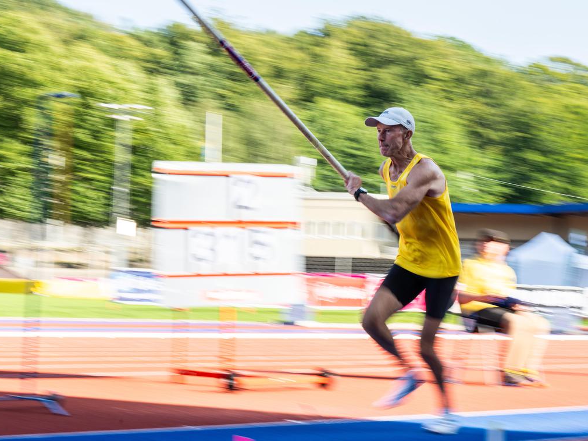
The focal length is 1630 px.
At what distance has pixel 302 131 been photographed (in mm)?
10553

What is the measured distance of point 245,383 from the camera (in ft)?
46.6

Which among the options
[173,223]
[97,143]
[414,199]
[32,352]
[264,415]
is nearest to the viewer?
[414,199]

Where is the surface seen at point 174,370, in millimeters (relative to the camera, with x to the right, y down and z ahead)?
(-1113, 1392, 15120)

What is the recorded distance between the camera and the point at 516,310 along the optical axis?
16.7 metres

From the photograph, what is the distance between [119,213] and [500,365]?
208 feet

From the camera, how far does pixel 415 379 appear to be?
10.8 meters

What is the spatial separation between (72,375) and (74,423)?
5.47 metres

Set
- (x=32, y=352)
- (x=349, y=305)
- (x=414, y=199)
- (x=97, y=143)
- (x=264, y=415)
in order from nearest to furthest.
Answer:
(x=414, y=199)
(x=264, y=415)
(x=32, y=352)
(x=349, y=305)
(x=97, y=143)

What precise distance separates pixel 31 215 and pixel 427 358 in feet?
225

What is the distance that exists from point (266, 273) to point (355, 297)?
25.5 meters

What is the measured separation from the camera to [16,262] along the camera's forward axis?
7498 cm

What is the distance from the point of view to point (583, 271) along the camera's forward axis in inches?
1775

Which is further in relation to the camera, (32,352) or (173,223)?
(32,352)

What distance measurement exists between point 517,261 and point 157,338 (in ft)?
67.7

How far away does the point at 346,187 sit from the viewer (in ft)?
33.5

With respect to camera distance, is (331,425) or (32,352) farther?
(32,352)

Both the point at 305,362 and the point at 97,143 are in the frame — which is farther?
the point at 97,143

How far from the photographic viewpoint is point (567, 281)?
42648 millimetres

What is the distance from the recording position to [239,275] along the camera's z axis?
49.1ft

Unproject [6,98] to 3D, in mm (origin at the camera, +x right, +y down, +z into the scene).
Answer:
(-14003, -5926, 79144)

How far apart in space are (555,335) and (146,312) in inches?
448

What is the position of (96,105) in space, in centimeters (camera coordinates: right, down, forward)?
(-952, -556, 7837)
